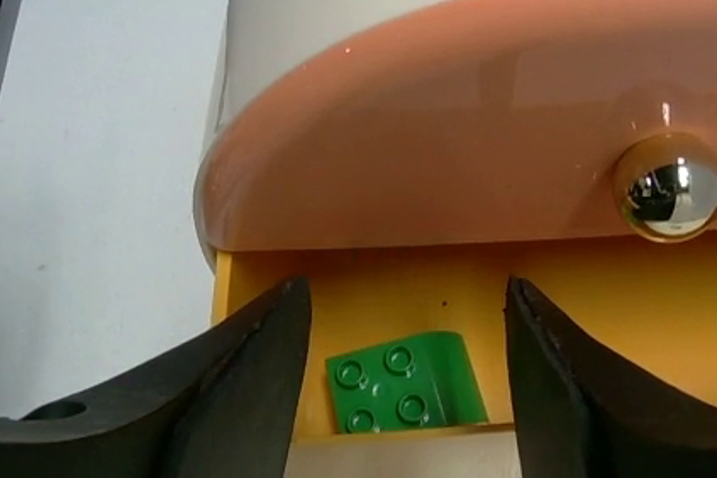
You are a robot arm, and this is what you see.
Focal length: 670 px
Suppose you list the objects from nearest to farthest relative to the camera. Is the green lego seen at (405, 383) listed earlier than the brass knob? Answer: No
To tow the brass knob over to the green lego seen at (405, 383), which way should the robot drag it, right or left? Answer: Left
If x-coordinates increased from the right edge toward the left edge, would the brass knob have a lower x-coordinate than the green lego seen at (405, 383)? Answer: Yes
